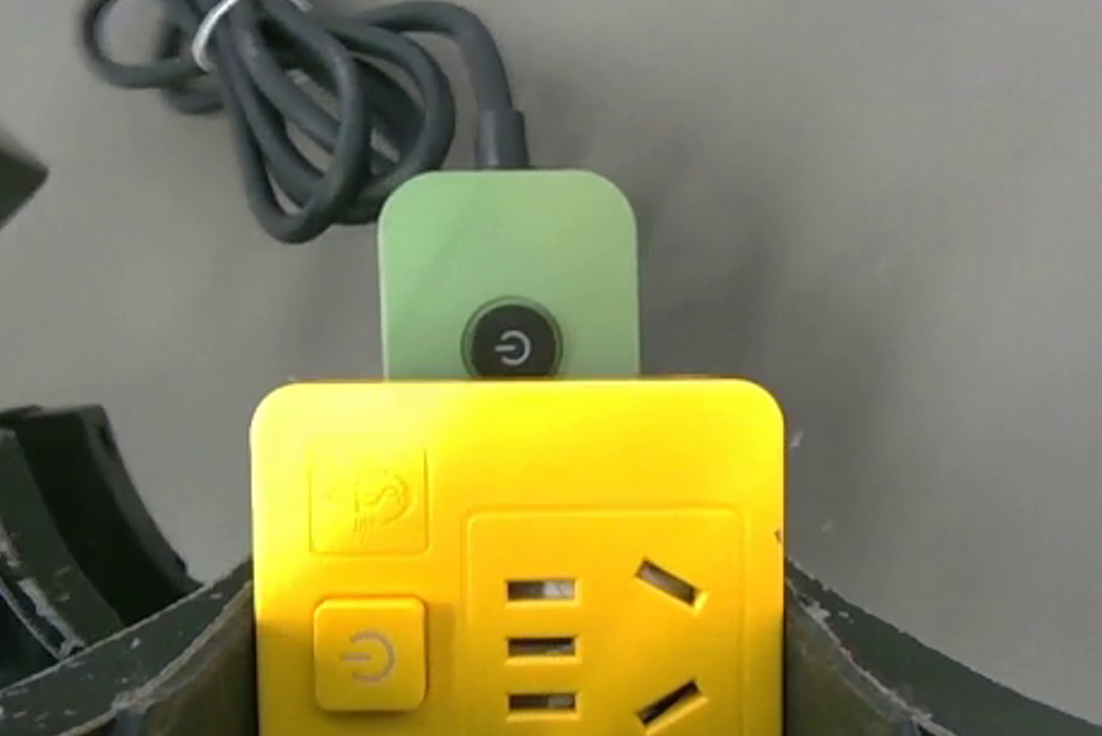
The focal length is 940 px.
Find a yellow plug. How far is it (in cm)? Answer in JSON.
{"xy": [518, 576], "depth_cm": 10.3}
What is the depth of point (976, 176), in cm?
20.9
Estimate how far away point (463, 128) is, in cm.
25.5
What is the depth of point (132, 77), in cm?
29.8
